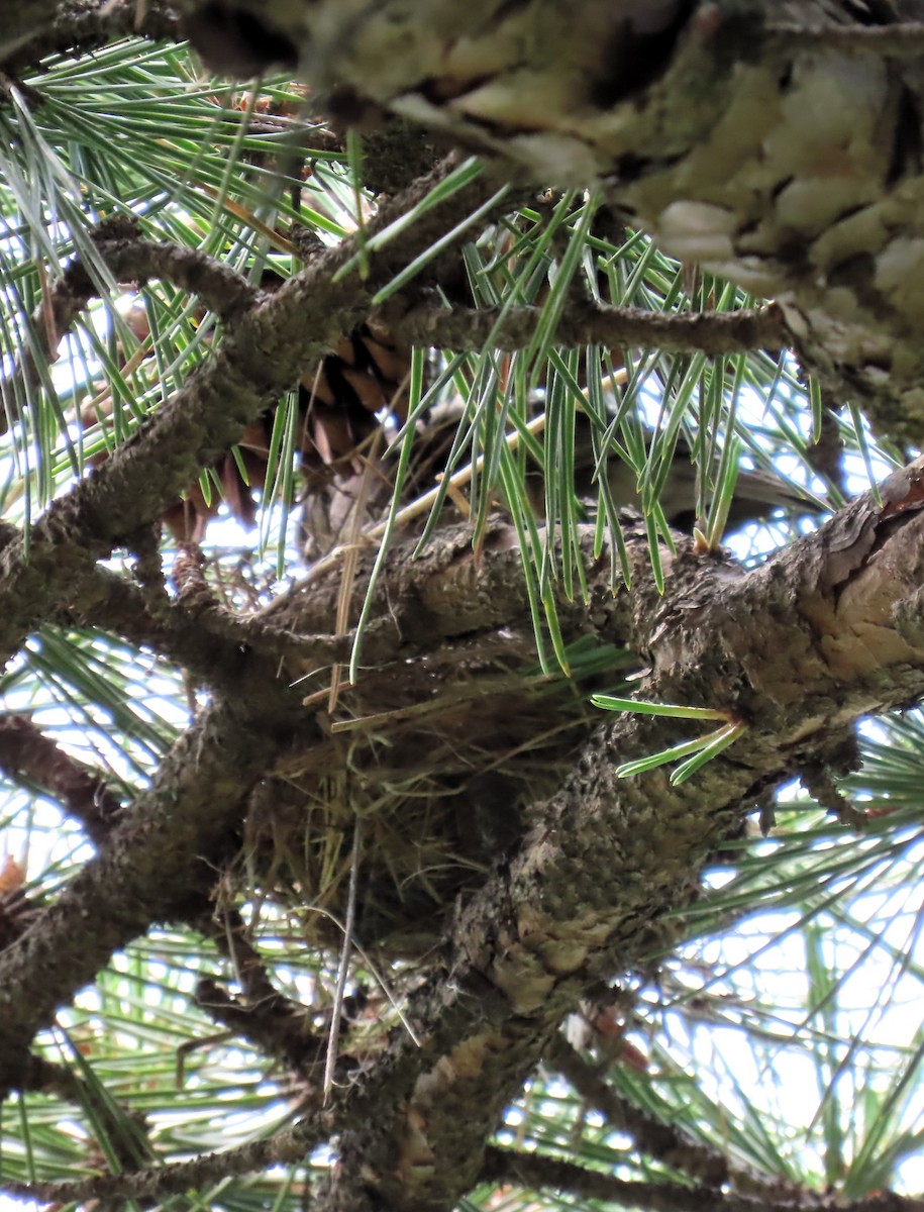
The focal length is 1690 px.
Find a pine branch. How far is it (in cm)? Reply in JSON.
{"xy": [592, 327], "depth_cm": 46.9}
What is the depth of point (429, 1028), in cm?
69.7
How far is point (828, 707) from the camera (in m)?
0.563
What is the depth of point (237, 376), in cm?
54.5
